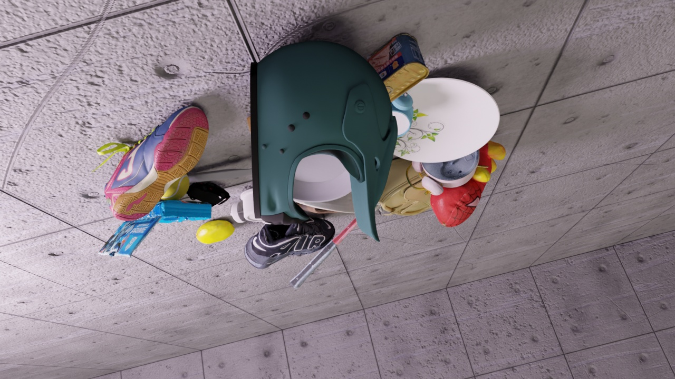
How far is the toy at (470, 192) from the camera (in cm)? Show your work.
Edge pixels: (436, 216), (505, 151)
True size ≈ 21.3 cm
Size in the image = √((505 − 436)² + (216 − 151)²) = 95 px
Focal length ≈ 480 px
Distance from the camera = focal length × true size ÷ size in the image = 480 × 21.3 ÷ 95 = 107.6 cm
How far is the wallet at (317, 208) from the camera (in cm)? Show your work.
Edge pixels: (296, 202), (338, 212)
True size ≈ 10.5 cm
Size in the image = √((338 − 296)² + (212 − 202)²) = 43 px
Distance from the camera = focal length × true size ÷ size in the image = 480 × 10.5 ÷ 43 = 117.2 cm
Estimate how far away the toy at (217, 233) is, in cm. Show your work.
Edge pixels: (196, 236), (233, 226)
True size ≈ 9.5 cm
Size in the image = √((233 − 196)² + (236 − 226)²) = 38 px
Distance from the camera = focal length × true size ÷ size in the image = 480 × 9.5 ÷ 38 = 120.0 cm
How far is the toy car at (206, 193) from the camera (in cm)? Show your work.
Edge pixels: (189, 185), (229, 198)
True size ≈ 8.4 cm
Size in the image = √((229 − 189)² + (198 − 185)²) = 42 px
Distance from the camera = focal length × true size ÷ size in the image = 480 × 8.4 ÷ 42 = 96.0 cm
